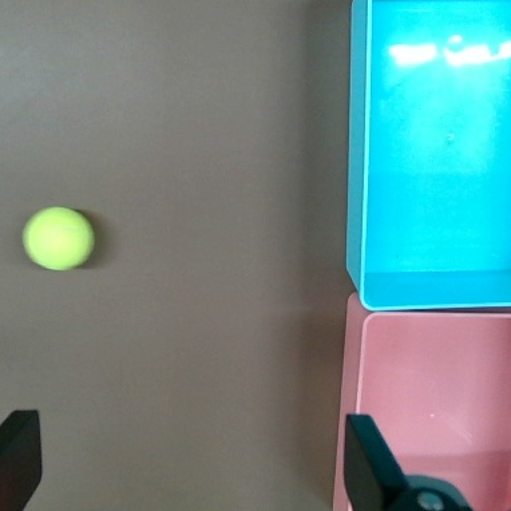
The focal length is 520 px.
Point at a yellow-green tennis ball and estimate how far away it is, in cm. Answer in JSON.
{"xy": [58, 233], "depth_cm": 52.9}
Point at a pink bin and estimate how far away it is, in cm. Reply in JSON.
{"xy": [476, 400], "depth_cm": 61.8}
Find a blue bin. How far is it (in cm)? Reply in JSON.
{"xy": [491, 56], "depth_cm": 54.5}
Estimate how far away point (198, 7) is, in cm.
53.4
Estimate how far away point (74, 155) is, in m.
0.56
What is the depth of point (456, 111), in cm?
55.5
